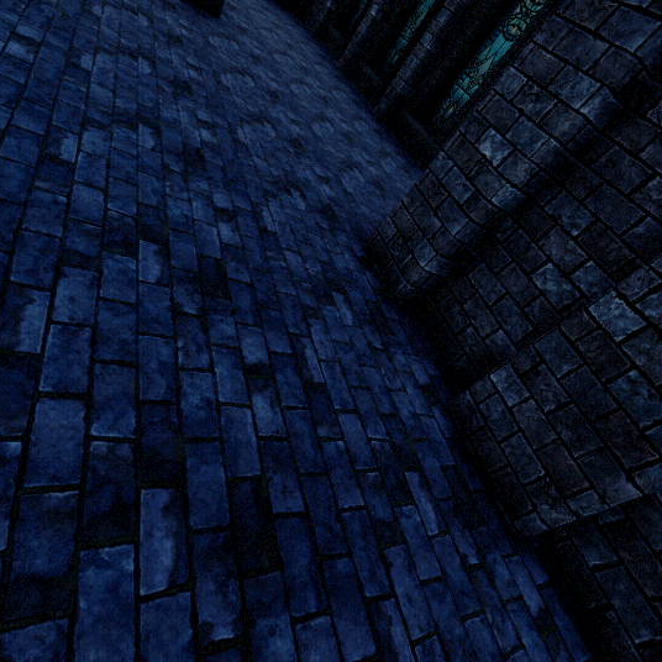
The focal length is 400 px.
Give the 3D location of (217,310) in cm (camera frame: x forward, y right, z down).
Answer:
(234, -69, -13)

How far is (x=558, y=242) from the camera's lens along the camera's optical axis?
2962mm

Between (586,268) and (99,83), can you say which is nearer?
(586,268)

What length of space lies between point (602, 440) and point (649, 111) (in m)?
2.12

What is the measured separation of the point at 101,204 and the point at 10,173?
459mm

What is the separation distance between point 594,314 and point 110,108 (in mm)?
3804

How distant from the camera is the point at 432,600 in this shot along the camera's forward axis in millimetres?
1959

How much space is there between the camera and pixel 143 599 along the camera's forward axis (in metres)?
1.29

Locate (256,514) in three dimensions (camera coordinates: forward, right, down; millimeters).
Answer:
(1701, -327, 788)

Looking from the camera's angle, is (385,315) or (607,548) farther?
(385,315)

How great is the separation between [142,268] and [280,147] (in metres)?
3.13

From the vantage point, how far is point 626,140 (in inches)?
107

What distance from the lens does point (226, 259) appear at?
270cm

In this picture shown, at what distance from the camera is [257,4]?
10655mm

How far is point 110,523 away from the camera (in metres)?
1.36

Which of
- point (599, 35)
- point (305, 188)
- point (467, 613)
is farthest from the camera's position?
point (305, 188)

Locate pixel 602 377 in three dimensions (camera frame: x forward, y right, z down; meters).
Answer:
(2.38, 1.55, 0.26)

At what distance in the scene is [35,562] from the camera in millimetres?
1183

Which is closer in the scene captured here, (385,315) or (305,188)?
(385,315)

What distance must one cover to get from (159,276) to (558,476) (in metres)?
2.65

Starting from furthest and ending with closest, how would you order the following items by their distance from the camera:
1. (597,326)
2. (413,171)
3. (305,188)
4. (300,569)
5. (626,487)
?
1. (413,171)
2. (305,188)
3. (597,326)
4. (626,487)
5. (300,569)

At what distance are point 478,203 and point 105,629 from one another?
3.35 m

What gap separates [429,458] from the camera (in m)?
2.62
